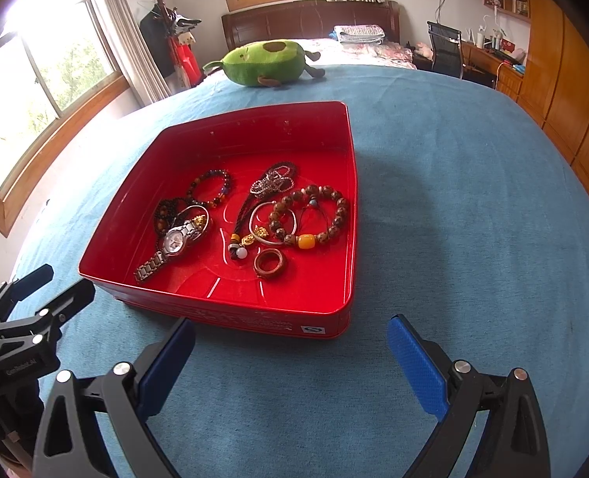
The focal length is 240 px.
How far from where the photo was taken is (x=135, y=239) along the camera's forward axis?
245 millimetres

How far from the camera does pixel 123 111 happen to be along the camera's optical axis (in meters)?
1.313

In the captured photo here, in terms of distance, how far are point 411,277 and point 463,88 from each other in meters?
0.548

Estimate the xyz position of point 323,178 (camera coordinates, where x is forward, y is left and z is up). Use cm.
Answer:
(26.0, -3.3, 6.7)

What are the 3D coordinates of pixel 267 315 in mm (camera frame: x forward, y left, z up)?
(127, 15, -42)

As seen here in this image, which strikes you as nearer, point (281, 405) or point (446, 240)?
point (281, 405)

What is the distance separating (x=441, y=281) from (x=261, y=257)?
16.0 centimetres

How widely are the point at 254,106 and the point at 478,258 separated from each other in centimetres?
42.0

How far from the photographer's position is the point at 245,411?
5.71 inches

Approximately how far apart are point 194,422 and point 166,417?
2.9 centimetres

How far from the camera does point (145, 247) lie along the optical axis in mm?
249

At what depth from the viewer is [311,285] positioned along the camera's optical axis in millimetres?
194

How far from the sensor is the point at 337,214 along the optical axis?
8.67 inches

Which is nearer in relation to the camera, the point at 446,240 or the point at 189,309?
the point at 189,309

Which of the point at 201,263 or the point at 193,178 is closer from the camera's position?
the point at 201,263

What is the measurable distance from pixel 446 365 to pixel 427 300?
0.122 m

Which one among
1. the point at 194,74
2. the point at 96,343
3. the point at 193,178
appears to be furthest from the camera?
the point at 194,74

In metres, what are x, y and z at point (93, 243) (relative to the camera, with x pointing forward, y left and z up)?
(0.182, 0.205, -0.002)

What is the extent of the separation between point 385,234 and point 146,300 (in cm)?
21.3

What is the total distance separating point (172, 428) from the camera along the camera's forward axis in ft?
0.450

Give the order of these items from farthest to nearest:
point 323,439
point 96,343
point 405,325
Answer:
point 96,343
point 323,439
point 405,325

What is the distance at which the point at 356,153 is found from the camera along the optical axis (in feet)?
0.904

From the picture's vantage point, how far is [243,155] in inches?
12.07
